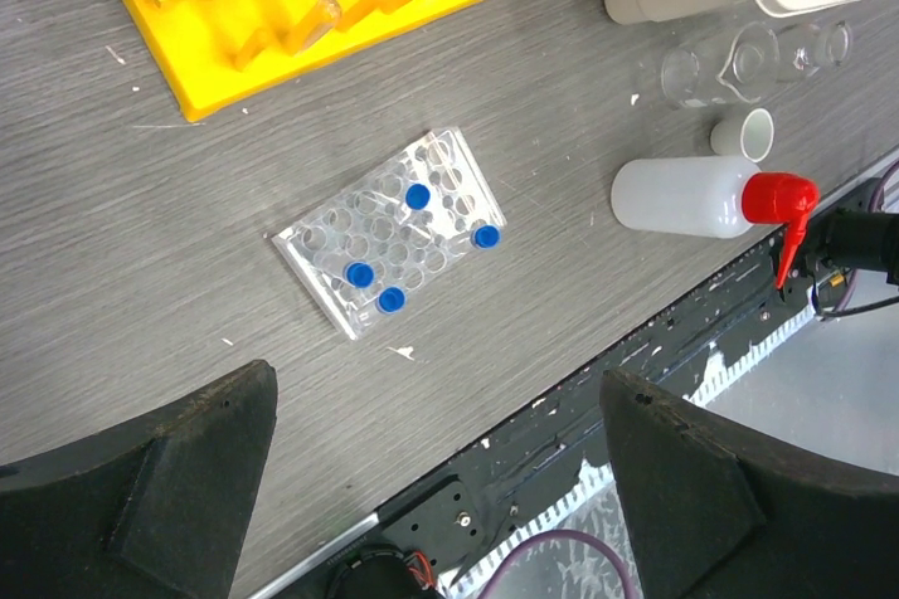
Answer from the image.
[request] From the camera's perspective, is 'to the left of the white cup at (744, 135)' a wrong description of where the blue cap at (392, 298) is?
[reply] No.
[request] If a detector's box slid from the blue cap at (392, 298) onto the white cup at (744, 135) by mistake, did it slide left or right?
[reply] Right.
[request] From which side should air be blown at the yellow rack at (232, 47) to move it away from the photo's middle, right or left?
[reply] Right.
